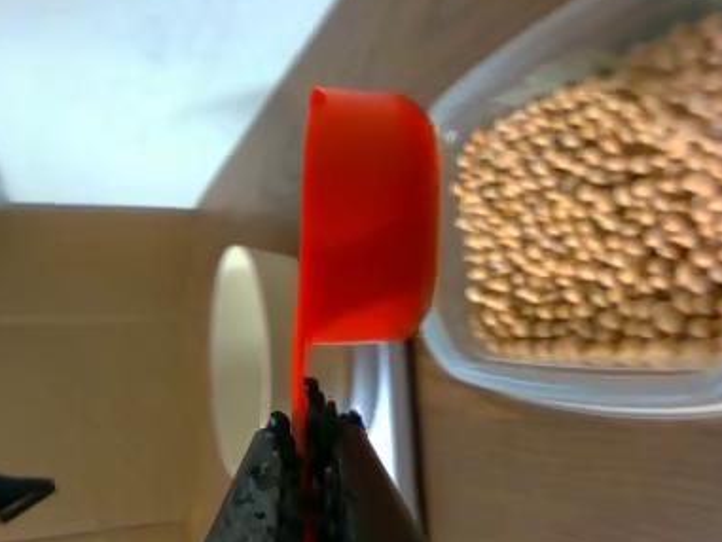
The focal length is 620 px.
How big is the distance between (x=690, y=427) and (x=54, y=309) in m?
1.101

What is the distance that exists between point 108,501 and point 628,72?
1159 mm

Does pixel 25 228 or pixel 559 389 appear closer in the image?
pixel 559 389

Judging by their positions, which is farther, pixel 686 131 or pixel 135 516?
pixel 135 516

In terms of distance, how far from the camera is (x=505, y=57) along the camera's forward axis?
0.217 meters

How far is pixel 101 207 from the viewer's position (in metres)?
1.155

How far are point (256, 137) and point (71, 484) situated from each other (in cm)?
74.6

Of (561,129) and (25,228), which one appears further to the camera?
(25,228)

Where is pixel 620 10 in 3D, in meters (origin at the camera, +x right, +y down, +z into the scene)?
(0.073, -0.074, 0.181)

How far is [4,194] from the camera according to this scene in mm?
1040

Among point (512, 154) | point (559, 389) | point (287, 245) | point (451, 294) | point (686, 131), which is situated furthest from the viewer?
point (287, 245)

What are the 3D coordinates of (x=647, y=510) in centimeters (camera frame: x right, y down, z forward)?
(11.0, 9.3, 25.6)

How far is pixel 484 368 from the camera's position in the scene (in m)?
0.233

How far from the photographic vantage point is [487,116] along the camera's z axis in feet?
0.803

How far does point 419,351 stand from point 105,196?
872 millimetres

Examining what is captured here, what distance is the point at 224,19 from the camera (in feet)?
1.829

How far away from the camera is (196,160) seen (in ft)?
3.041

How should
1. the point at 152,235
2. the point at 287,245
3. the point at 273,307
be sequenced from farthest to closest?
1. the point at 152,235
2. the point at 287,245
3. the point at 273,307

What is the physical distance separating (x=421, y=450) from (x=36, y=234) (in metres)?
0.965

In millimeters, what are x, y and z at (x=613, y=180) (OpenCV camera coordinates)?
(77, -28, 199)

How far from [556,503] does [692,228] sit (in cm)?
17.0

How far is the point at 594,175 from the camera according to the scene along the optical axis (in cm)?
20.6

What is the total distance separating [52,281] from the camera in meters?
1.099
